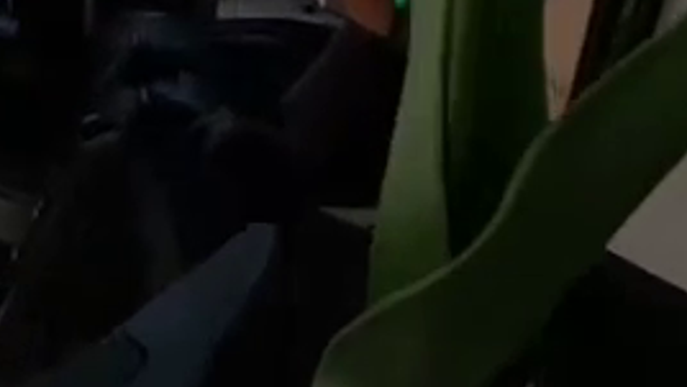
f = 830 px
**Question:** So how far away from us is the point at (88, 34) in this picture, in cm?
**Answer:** The camera is 26.7 cm from the point at (88, 34).

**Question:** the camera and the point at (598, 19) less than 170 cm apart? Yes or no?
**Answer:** Yes.

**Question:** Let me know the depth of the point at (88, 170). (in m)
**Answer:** That's 0.153 m.

